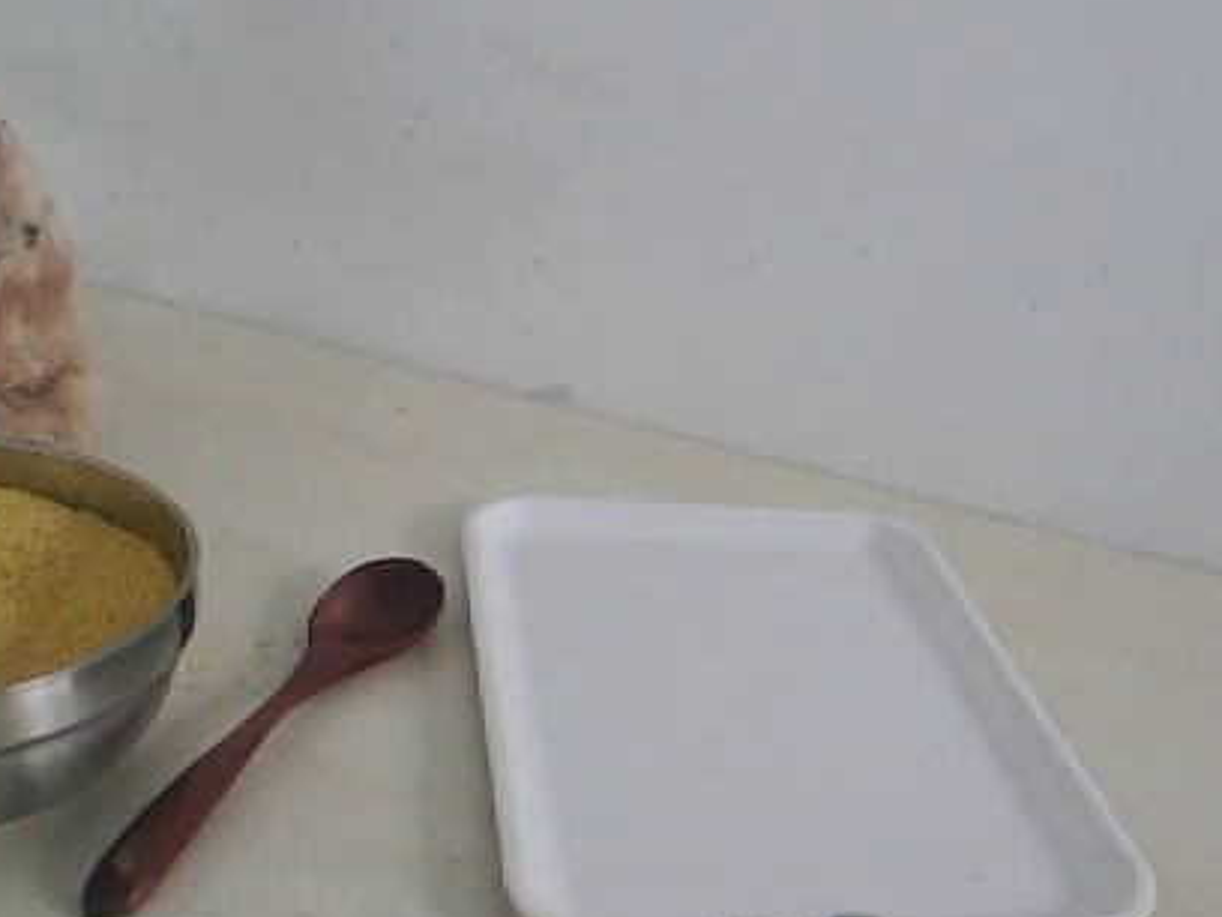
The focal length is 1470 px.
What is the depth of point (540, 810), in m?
0.442
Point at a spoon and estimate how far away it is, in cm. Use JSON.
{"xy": [384, 603], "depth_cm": 50.7}
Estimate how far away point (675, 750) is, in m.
0.484
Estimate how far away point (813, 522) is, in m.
0.634
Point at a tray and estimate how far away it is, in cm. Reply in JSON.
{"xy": [756, 711], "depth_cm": 51.2}
